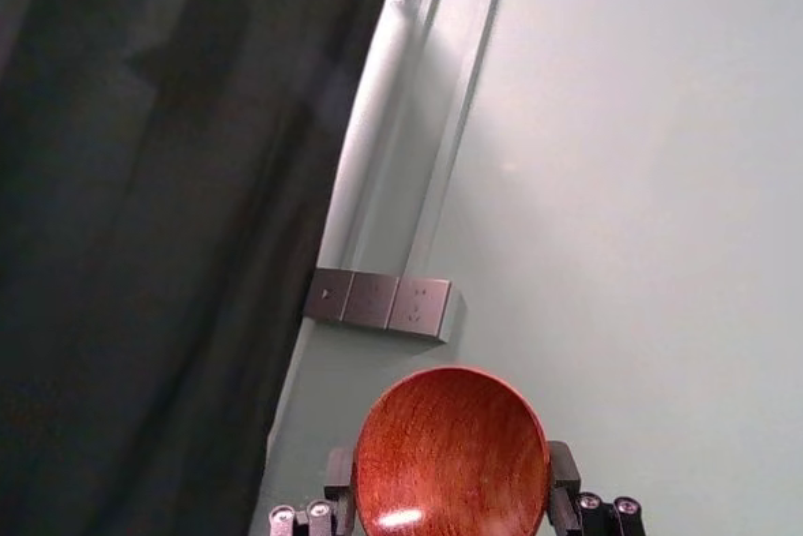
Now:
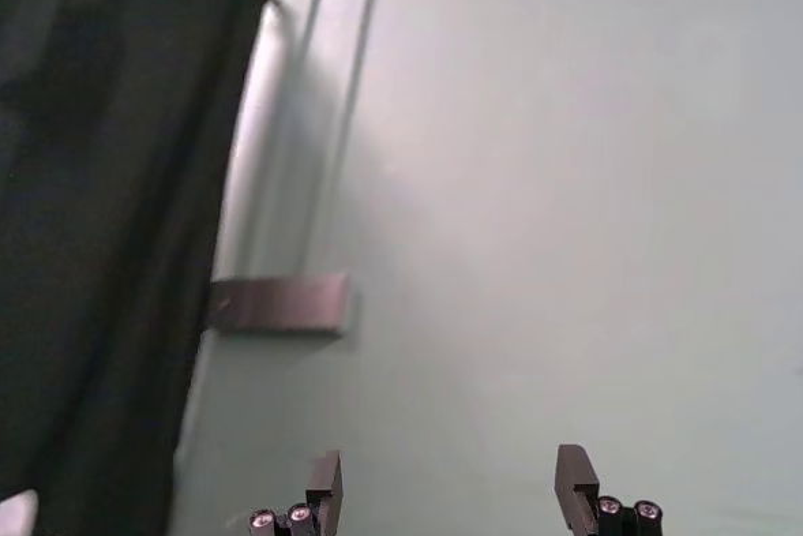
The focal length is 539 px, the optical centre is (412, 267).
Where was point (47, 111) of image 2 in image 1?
[173, 87]
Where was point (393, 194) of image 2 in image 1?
[510, 195]
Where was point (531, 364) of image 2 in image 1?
[651, 407]
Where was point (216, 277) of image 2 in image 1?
[321, 264]
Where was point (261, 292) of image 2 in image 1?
[362, 287]
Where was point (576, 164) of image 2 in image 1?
[729, 182]
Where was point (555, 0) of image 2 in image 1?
out of view
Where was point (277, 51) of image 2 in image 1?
[399, 30]
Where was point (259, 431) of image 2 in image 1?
[348, 428]
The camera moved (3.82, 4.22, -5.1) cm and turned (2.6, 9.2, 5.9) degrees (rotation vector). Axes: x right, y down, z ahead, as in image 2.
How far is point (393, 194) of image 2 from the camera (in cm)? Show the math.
Same point in image 1: (510, 195)
Lens distortion: small
Without the rotation = (510, 195) rotated by (-2.6, -9.2, -5.9) degrees = (416, 216)
Parallax in x = 416 - 393 = 23 px
Pixels from centre = 416 - 412 = 4 px
Depth = (focal length * move right - pixels from centre * move ahead) / parallax = (539 * 3.82 - 4 * (-5.1)) / 23 = (2058.98 - (-20.4)) / 23 = 2079.38 / 23 = 90.4 cm
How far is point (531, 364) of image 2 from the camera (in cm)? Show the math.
Same point in image 1: (651, 407)
Lens distortion: small
Without the rotation = (651, 407) rotated by (-2.6, -9.2, -5.9) degrees = (569, 405)
Parallax in y = 405 - 364 = 41 px
Pixels from centre = 405 - 267 = 138 px
Depth = (focal length * move down - pixels from centre * move ahead) / parallax = (539 * 4.22 - 138 * (-5.1)) / 41 = (2274.58 - (-703.8)) / 41 = 2978.38 / 41 = 72.6 cm
